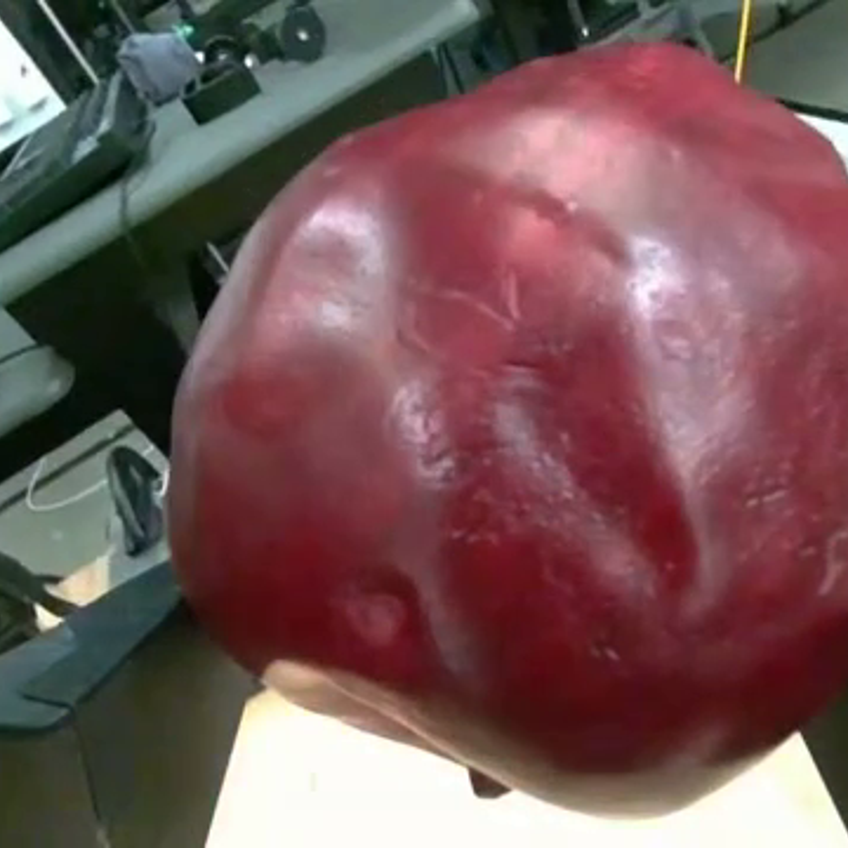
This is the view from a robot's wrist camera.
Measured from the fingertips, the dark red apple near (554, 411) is 4.9 cm away.
